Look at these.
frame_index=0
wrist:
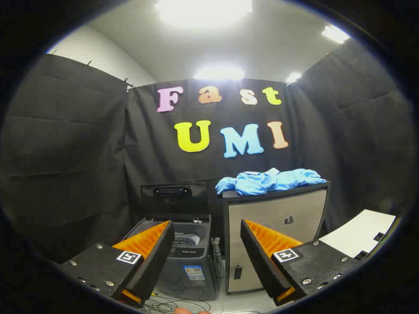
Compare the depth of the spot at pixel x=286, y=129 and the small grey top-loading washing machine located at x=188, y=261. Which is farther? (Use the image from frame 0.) The spot at pixel x=286, y=129 lies farther out.
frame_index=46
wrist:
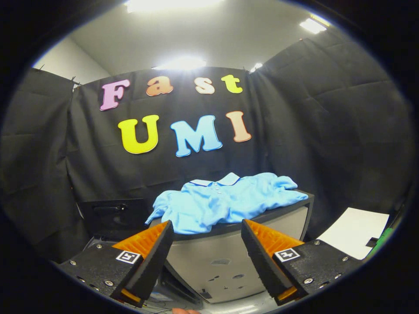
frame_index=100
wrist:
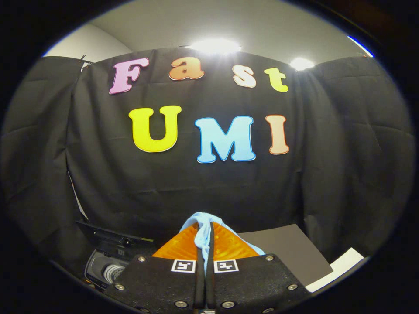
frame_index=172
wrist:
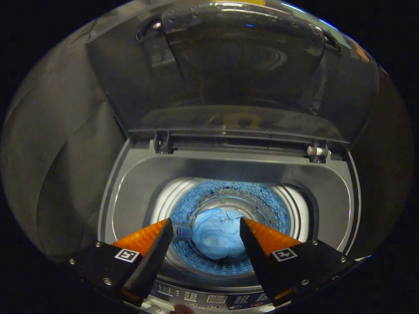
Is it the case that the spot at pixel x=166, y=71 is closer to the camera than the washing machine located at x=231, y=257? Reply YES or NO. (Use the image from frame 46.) NO
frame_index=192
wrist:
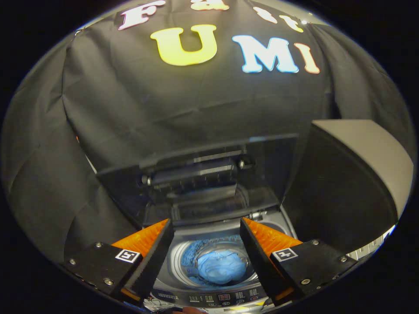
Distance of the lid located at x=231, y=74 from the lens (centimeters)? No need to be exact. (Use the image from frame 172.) I'd say 13 centimetres.
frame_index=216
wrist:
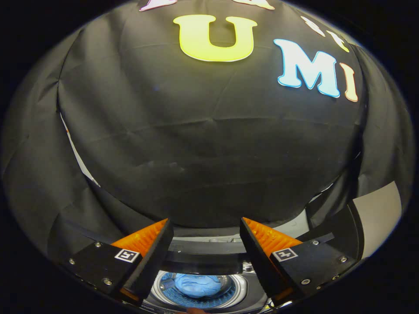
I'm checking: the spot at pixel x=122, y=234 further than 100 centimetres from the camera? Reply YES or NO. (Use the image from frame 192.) NO
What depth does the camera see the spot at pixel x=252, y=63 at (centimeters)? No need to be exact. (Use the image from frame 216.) The spot at pixel x=252, y=63 sits about 41 centimetres away.
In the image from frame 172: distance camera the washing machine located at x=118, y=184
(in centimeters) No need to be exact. Roughly 18 centimetres from the viewpoint.
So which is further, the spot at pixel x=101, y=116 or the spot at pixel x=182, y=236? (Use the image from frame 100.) That's the spot at pixel x=101, y=116.
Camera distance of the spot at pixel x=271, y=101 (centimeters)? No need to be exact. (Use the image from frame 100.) The spot at pixel x=271, y=101 sits about 86 centimetres away.
